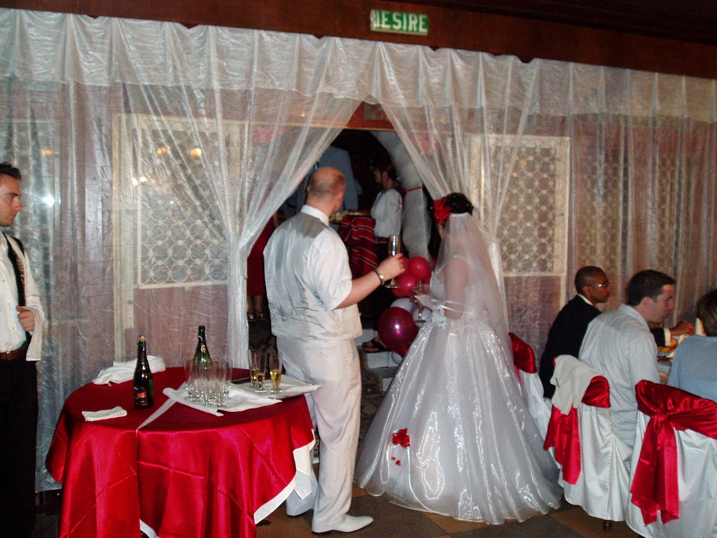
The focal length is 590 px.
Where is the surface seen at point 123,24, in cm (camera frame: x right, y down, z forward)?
(-136, -141, 338)

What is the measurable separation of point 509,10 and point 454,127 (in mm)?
877

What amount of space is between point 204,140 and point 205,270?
0.79 m

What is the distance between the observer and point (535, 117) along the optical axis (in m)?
4.28

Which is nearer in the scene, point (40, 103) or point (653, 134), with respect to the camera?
point (40, 103)

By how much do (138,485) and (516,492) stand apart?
6.44 ft

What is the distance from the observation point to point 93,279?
3398 mm

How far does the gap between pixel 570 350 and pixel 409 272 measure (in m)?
1.44

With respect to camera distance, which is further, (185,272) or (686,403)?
(185,272)

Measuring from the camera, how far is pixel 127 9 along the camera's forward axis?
3371mm

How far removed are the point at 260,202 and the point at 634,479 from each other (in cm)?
249

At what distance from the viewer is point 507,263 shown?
433 centimetres

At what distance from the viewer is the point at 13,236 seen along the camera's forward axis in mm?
3281

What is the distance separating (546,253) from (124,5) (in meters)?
3.27

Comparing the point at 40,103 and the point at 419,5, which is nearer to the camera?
the point at 40,103

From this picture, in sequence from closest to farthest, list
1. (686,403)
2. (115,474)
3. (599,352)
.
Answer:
(115,474), (686,403), (599,352)

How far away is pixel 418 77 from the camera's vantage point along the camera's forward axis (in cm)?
397

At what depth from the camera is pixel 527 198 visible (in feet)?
14.3

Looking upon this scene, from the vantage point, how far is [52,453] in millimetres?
2307

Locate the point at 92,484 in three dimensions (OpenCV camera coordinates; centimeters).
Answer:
(-94, 76, 208)

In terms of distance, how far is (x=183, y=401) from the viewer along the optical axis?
2373 mm

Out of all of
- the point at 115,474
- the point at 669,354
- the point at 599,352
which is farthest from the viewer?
the point at 669,354

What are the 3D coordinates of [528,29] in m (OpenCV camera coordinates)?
(1.22, -1.71, 4.19)
